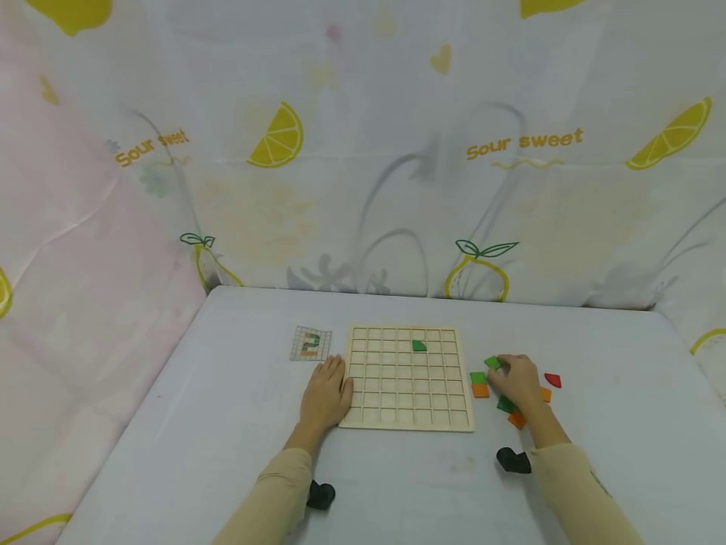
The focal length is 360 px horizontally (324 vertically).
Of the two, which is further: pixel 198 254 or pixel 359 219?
pixel 198 254

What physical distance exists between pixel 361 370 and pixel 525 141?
0.49 metres

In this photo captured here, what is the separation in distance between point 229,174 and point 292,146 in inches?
5.34

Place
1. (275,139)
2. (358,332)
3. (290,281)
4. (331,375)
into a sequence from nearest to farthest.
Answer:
(275,139) → (331,375) → (358,332) → (290,281)

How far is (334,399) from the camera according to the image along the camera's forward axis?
22.15 inches

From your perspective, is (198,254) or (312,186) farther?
(198,254)

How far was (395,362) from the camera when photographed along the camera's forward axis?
64.5 cm

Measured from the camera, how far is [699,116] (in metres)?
0.46

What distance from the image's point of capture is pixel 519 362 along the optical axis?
0.57 meters

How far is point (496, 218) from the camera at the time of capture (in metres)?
0.61

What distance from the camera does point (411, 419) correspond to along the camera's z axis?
567mm

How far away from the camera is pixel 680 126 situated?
466 millimetres

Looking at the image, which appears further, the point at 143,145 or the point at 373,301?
the point at 373,301

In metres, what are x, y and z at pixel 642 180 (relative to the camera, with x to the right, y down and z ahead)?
(0.427, -0.157, 0.527)

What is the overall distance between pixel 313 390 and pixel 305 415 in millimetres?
42

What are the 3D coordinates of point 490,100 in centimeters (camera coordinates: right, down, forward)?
(17.0, -25.4, 46.7)

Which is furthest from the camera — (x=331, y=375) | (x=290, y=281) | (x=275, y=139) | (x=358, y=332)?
(x=290, y=281)

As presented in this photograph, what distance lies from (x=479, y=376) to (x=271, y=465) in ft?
1.20

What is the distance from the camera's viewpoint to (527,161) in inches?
20.74

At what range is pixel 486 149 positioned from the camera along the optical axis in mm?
532

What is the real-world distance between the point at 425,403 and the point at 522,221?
382 mm

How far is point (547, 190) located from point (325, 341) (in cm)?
48.8

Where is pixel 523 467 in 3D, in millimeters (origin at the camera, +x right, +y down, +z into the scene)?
(212, 285, 460)
